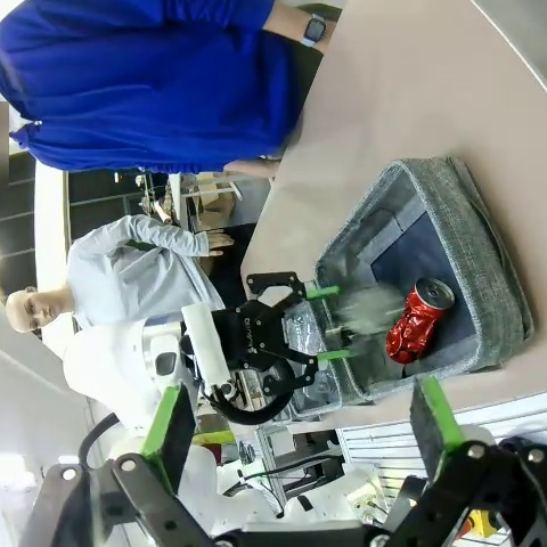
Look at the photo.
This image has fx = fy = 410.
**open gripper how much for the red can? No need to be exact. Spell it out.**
five centimetres

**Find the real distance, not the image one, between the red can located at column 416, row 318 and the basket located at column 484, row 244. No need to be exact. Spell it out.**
fourteen centimetres

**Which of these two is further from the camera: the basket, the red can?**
the red can

